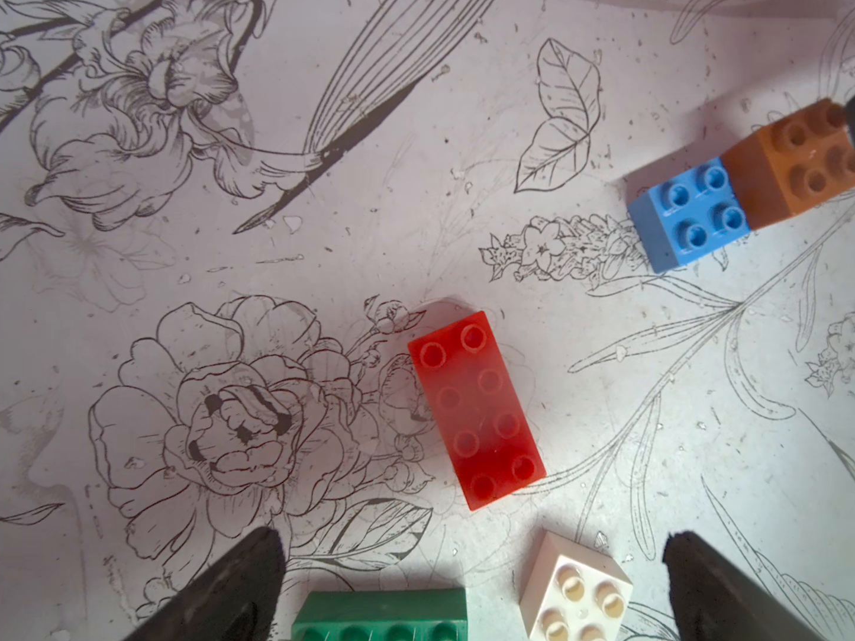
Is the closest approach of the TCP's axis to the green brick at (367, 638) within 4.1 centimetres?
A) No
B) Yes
A)

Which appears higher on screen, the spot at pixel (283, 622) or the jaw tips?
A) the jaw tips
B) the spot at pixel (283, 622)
A)

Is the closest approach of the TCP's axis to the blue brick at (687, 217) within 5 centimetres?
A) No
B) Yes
A)

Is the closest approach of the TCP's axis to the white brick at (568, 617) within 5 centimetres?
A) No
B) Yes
A)

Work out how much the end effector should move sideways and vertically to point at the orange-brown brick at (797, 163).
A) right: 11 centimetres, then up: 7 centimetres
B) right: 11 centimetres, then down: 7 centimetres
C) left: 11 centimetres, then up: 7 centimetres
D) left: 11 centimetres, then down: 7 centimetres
A)

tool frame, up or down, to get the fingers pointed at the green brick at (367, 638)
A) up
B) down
B)

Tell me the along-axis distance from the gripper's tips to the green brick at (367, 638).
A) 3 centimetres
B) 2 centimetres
B)

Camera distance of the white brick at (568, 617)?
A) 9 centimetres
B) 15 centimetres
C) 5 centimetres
B)

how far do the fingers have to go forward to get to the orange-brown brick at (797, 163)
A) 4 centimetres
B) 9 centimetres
B)

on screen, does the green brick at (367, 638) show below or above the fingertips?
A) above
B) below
B)

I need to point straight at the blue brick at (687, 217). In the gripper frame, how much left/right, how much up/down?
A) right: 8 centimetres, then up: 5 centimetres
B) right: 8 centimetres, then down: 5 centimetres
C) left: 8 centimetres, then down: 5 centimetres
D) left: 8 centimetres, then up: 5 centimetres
A)

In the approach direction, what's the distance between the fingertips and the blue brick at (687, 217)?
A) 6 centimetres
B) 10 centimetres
B)

